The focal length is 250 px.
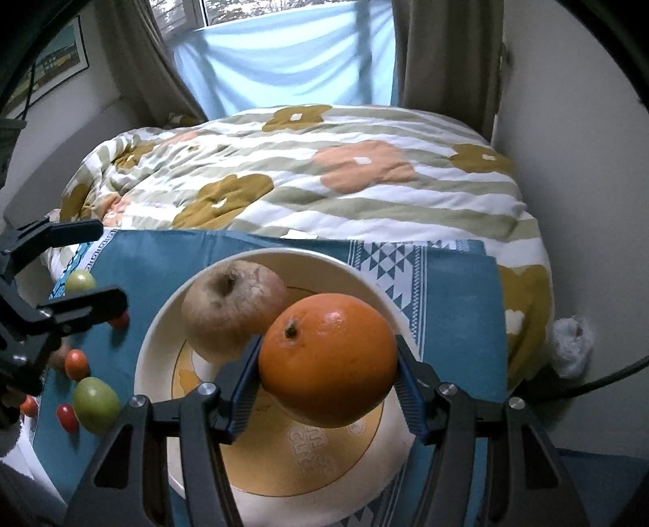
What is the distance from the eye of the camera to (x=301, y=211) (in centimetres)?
56.2

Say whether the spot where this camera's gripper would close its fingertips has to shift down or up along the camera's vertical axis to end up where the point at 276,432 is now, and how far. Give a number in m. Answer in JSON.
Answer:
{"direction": "down", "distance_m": 0.067}

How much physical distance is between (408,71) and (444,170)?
2.230ft

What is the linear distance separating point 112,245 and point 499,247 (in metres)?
0.718

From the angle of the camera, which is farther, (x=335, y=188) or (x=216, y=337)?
(x=335, y=188)

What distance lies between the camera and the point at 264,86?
1.089 metres

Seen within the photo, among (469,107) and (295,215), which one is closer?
(295,215)

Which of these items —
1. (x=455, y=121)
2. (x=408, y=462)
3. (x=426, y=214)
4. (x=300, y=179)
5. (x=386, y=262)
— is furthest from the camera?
(x=455, y=121)

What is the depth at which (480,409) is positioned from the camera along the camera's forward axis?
64 millimetres

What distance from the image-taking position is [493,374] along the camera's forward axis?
14.1 centimetres

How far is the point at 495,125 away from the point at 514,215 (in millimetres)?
781

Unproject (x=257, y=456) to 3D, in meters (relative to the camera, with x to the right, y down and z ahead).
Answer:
(-0.045, 0.120, 0.131)

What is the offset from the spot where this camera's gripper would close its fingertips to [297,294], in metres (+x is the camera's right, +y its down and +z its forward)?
(-0.023, -0.022, 0.068)

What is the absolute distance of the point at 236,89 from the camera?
1.111 metres

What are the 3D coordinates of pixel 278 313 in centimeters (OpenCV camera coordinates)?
(-2.6, 2.1, 13.8)

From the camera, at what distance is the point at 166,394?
149 mm

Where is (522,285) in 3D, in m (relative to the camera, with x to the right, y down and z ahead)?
(0.365, 0.015, 0.354)

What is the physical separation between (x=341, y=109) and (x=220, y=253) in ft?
2.969

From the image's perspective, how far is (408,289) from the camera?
0.196 metres

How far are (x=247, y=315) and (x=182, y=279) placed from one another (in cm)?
14.8

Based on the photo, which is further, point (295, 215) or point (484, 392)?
point (295, 215)

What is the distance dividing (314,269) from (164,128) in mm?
1748

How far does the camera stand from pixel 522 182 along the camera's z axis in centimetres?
69.0

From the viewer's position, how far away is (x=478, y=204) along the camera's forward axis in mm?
488

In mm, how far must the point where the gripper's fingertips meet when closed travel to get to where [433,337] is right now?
90

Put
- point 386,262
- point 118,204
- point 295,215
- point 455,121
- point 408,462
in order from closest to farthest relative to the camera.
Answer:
1. point 408,462
2. point 386,262
3. point 295,215
4. point 118,204
5. point 455,121

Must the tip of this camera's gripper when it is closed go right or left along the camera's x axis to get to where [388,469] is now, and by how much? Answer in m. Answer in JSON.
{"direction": "right", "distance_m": 0.033}
